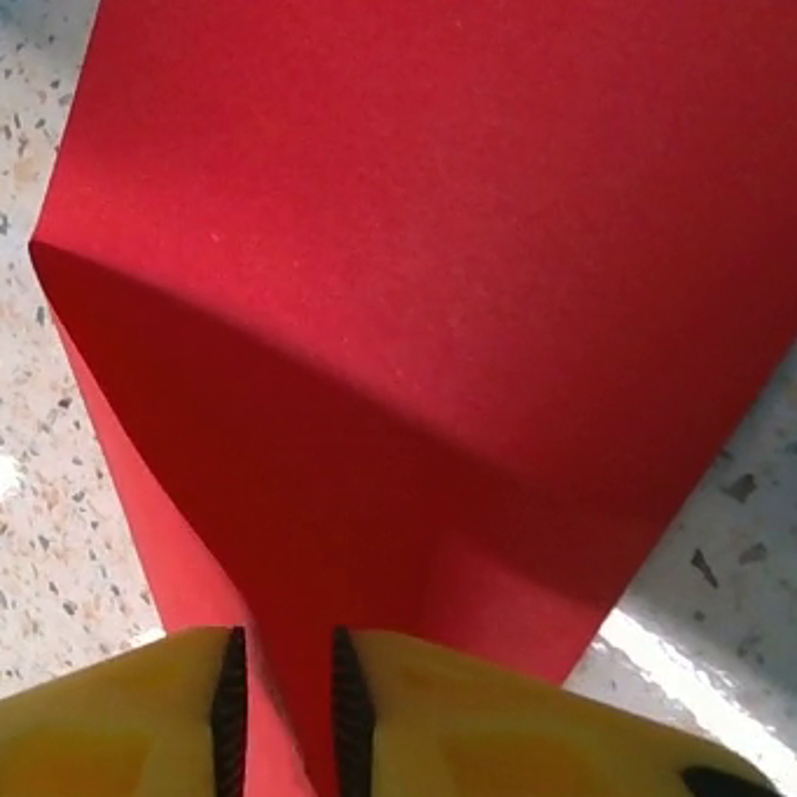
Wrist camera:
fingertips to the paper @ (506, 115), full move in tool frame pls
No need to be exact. Right 1in / up 2in / forward 1in
